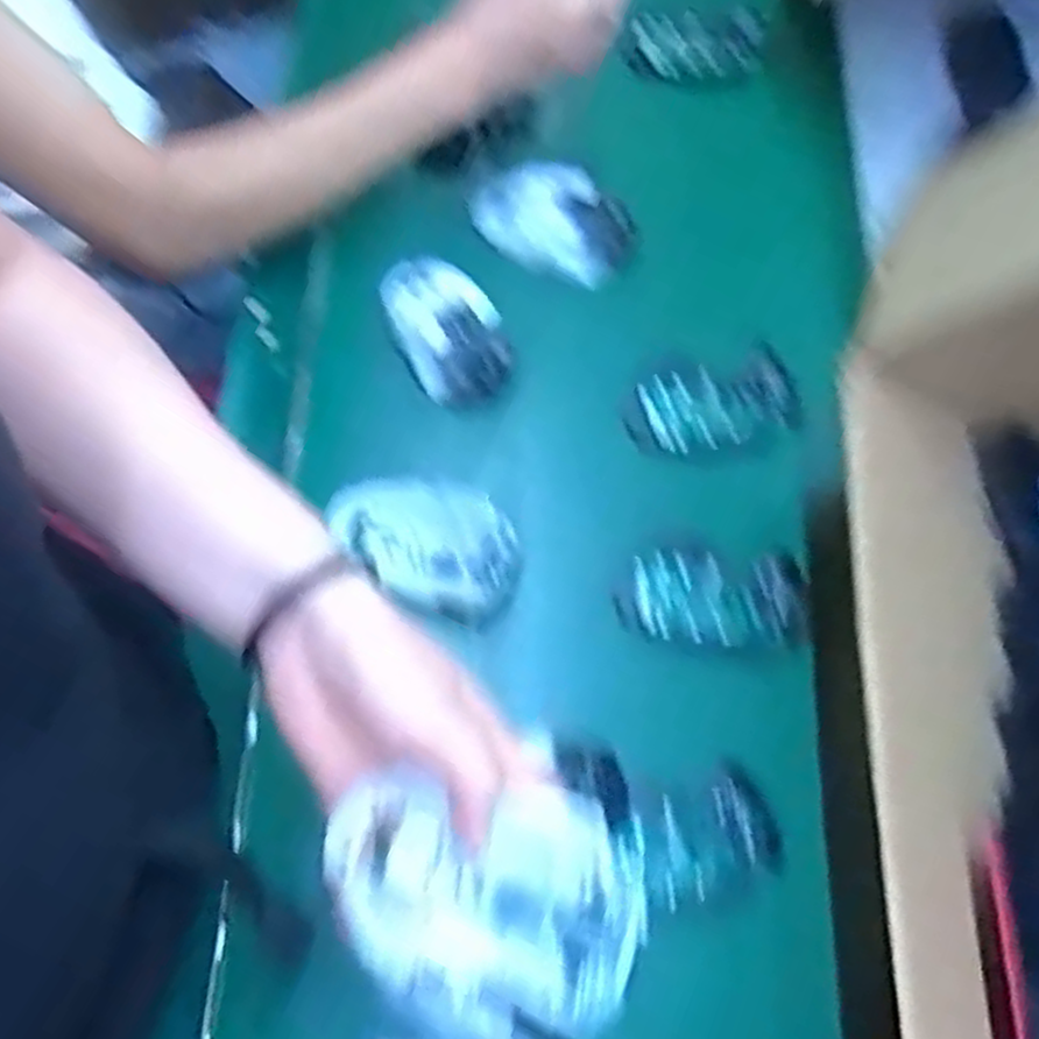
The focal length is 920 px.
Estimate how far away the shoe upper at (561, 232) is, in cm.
66.8
